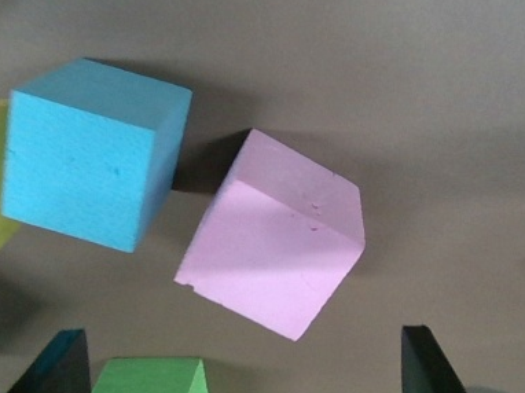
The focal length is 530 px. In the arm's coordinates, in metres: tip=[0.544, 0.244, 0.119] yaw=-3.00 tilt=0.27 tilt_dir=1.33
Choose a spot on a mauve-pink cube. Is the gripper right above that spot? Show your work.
Mauve-pink cube: pixel (279, 241)
Going straight down, the gripper lands at: (267, 231)
Offset right in the picture ≈ 0.005 m
Offset up in the picture ≈ -0.004 m
Picture right, in the arm's axes = (cos(yaw), sin(yaw)) = (cos(-3.00), sin(-3.00)) = (-0.990, -0.141)
Picture up, in the arm's axes = (-sin(yaw), cos(yaw)) = (0.141, -0.990)
Move = offset right · picture right + offset up · picture up = 0.005 · (-0.990, -0.141) + (-0.004) · (0.141, -0.990) = (-0.006, 0.003) m
New position = tip + move = (0.544, 0.244) + (-0.006, 0.003) = (0.538, 0.247) m
Distance to move = √((-0.006)² + 0.003²) = 0.007 m
Lined up (within 0.02 m)? 0.007 < 0.02, so yes
